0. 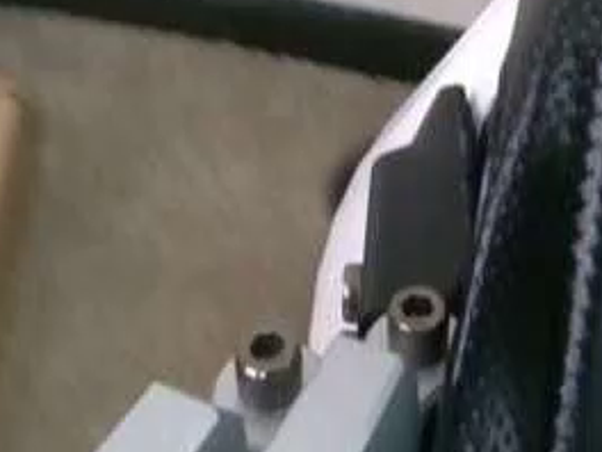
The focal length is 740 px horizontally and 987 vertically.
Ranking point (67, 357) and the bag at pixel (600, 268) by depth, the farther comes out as point (67, 357).
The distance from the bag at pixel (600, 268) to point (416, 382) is twenty-five millimetres.
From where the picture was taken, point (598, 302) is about seventy-seven millimetres away.
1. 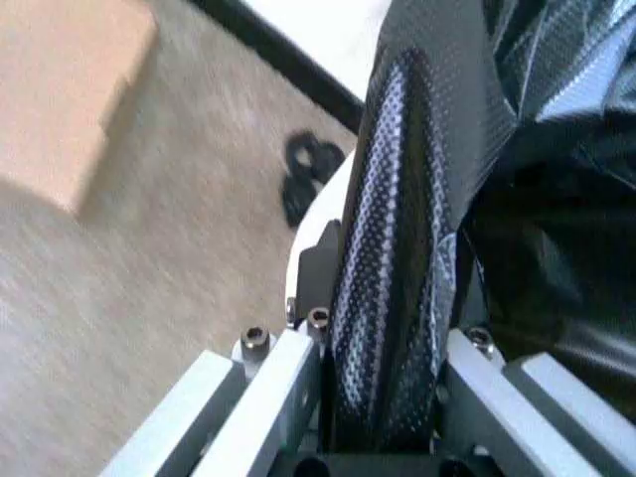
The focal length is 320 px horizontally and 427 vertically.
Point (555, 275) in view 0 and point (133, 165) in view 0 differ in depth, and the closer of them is point (555, 275) in view 0.
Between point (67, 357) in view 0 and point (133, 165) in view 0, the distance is ninety-seven millimetres.
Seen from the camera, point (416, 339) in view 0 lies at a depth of ninety-four millimetres.
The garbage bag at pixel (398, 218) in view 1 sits seventy-six millimetres from the camera.
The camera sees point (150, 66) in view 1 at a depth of three hundred eighty-eight millimetres.
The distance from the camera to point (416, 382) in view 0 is ninety millimetres.
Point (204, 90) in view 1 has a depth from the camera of four hundred twenty millimetres.
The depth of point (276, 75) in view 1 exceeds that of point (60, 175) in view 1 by one hundred ninety millimetres.
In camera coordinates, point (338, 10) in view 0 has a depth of four hundred eighty-two millimetres.
